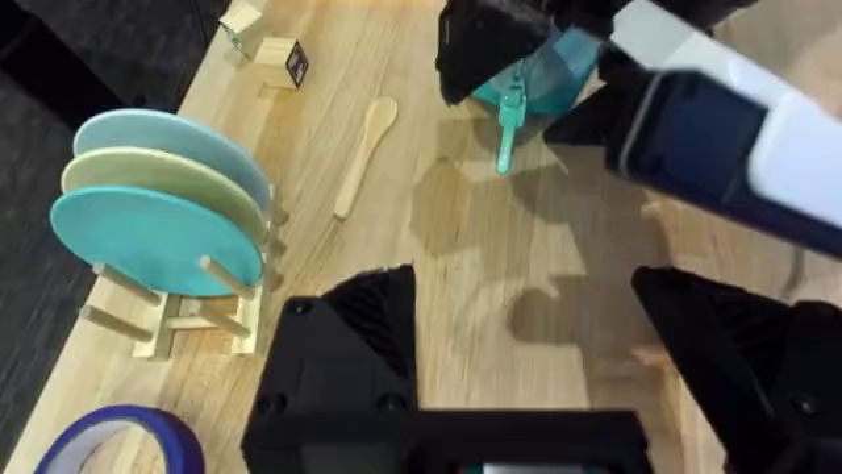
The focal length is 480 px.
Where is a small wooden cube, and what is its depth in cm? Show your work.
Pixel: (279, 59)
Endpoints: (254, 63), (307, 63)
Span in the image = 307 - 254 = 53 px
True span ≈ 4.3 cm
Depth = focal length * true span / span in the image = 480 * 4.3 / 53 = 38.9 cm
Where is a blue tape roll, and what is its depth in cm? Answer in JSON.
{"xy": [112, 441], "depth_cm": 30.7}
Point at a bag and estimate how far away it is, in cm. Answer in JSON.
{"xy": [559, 71], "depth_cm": 32.7}
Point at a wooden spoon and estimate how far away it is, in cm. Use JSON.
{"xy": [362, 157], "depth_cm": 37.1}
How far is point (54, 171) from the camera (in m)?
1.578
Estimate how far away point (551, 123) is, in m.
0.366
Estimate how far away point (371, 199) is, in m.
0.358
